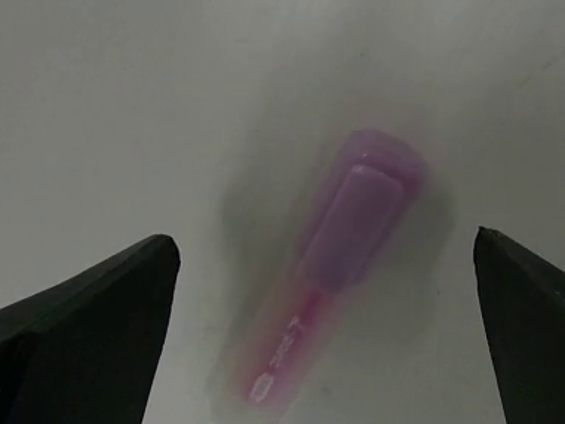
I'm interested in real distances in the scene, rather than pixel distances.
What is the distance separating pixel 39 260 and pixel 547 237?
16.9cm

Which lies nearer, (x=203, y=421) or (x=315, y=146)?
(x=315, y=146)

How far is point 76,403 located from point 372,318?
4.30 inches

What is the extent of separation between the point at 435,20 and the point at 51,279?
159mm

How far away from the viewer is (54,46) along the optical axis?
17.7cm

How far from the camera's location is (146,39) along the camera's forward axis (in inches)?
6.60

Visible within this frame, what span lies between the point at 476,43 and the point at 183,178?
0.314 ft

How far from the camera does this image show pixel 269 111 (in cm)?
16.8

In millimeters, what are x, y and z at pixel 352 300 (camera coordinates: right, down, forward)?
(23, 28, 189)

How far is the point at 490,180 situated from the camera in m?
0.159

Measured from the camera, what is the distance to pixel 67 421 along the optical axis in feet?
0.318

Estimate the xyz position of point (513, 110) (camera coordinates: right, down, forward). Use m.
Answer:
(0.061, -0.027, 0.149)

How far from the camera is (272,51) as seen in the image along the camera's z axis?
15.9cm

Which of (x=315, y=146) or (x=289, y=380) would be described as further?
(x=289, y=380)

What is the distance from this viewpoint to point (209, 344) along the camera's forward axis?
21.2cm

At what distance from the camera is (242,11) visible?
15.7 cm

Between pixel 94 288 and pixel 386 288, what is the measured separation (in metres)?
0.100

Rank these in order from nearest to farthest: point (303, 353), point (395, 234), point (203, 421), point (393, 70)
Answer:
1. point (393, 70)
2. point (395, 234)
3. point (303, 353)
4. point (203, 421)

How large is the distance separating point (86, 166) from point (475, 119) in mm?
121

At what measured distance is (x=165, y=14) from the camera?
0.535 ft

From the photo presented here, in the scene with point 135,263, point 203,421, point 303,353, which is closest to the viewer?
point 135,263

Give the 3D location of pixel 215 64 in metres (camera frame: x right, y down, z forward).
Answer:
(-0.019, -0.042, 0.165)

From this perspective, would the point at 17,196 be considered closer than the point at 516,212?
No
